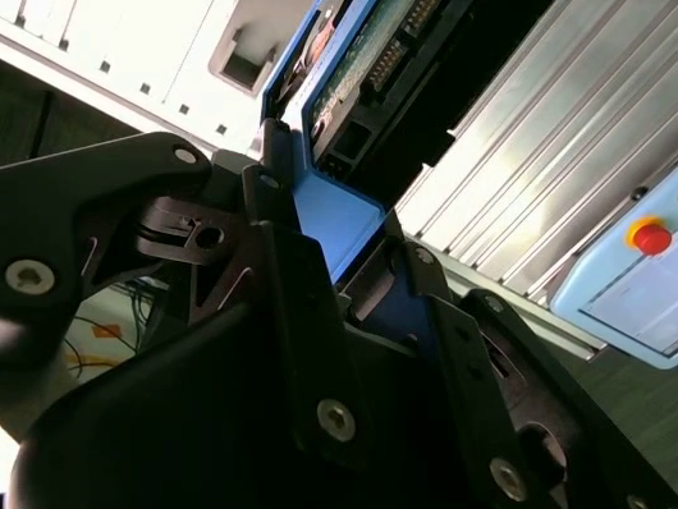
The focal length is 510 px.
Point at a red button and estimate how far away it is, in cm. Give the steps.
Pixel: (651, 239)
Opposite edges: (641, 227), (663, 249)
Apparent size = √((663 − 641)² + (249 − 227)²) = 31 px
Physical size ≈ 2.8 cm
Distance = focal length × physical size ÷ apparent size = 510 × 2.8 ÷ 31 = 46.1 cm
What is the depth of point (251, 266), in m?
0.096
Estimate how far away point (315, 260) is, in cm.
9.5
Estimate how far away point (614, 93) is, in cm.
46.6
